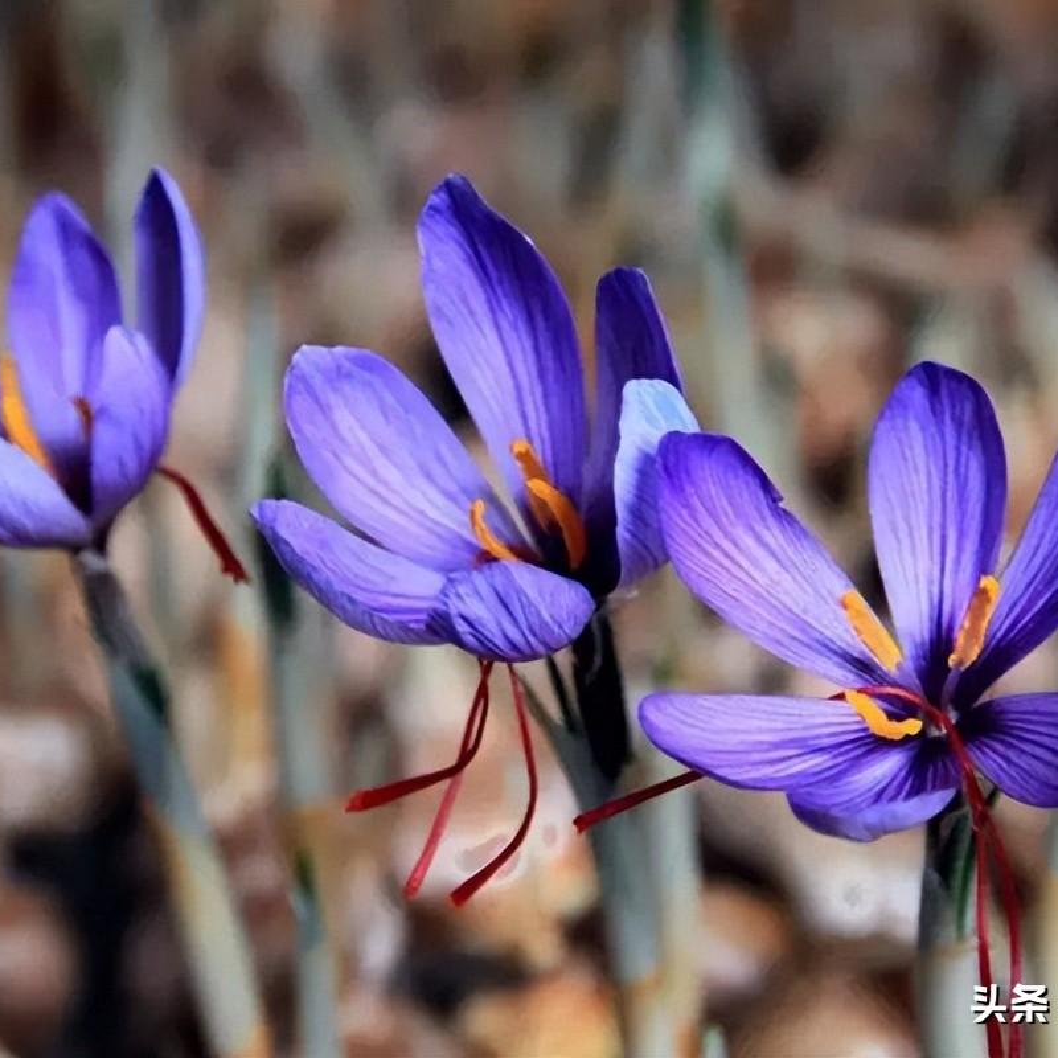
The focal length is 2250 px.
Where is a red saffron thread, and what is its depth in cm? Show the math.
Pixel: (452, 786)
Opposite edges: (410, 897), (487, 661)
Size in pixels = sqrt((487 - 410)**2 + (897 - 661)**2) = 248 px
True size ~ 2.9 cm
Depth = focal length * true size / size in pixels = 2250 * 2.9 / 248 = 26.3 cm
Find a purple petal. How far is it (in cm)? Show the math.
Pixel: (936, 509)
Opposite edges: (926, 693), (942, 366)
Size in pixels = sqrt((942 - 926)**2 + (693 - 366)**2) = 327 px
True size ~ 3.6 cm
Depth = focal length * true size / size in pixels = 2250 * 3.6 / 327 = 24.8 cm
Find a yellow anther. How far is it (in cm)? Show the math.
Pixel: (550, 503)
Opposite edges: (516, 442), (582, 564)
Size in pixels = sqrt((582 - 516)**2 + (564 - 442)**2) = 139 px
True size ~ 1.6 cm
Depth = focal length * true size / size in pixels = 2250 * 1.6 / 139 = 25.9 cm
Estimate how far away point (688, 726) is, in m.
0.23
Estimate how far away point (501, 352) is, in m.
0.26
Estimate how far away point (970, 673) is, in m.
0.24
